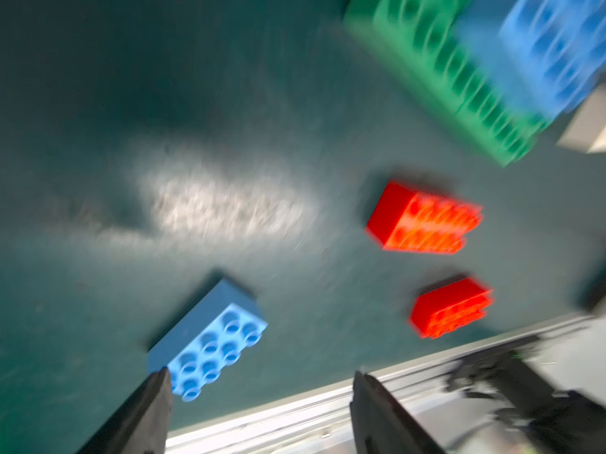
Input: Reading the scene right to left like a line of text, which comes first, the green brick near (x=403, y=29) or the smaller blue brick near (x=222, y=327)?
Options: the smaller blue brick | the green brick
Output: the green brick
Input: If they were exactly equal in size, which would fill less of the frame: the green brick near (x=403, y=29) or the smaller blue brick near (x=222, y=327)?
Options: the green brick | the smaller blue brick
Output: the smaller blue brick
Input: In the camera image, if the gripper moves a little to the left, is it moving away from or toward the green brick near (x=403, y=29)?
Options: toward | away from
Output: away from
